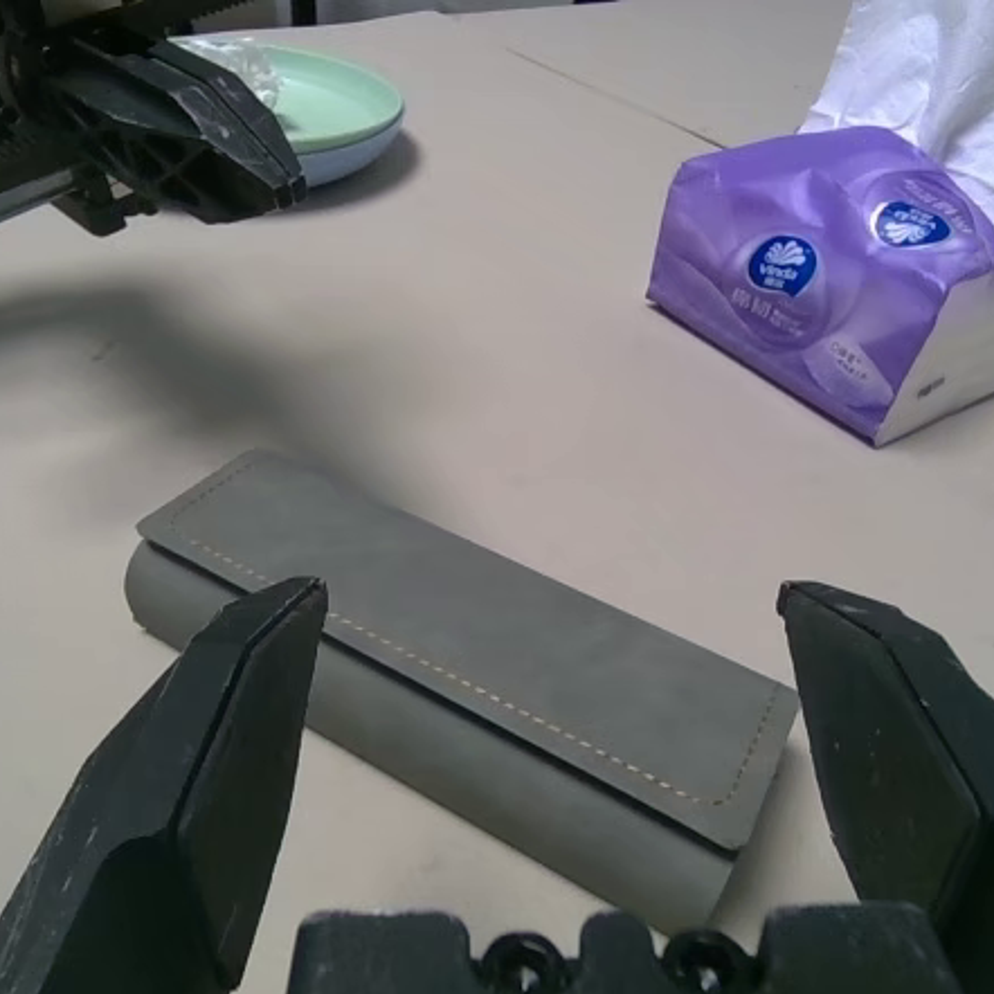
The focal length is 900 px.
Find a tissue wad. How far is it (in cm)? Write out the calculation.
Pixel: (826, 257)
Endpoints: (785, 387), (917, 149)
Size in the image = √((917 - 785)² + (387 - 149)²) = 272 px
Physical size ≈ 8.9 cm
Depth = focal length × physical size / size in the image = 900 × 8.9 / 272 = 29.4 cm
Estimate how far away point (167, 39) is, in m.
0.206
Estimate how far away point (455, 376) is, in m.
0.323
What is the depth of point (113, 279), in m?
0.358
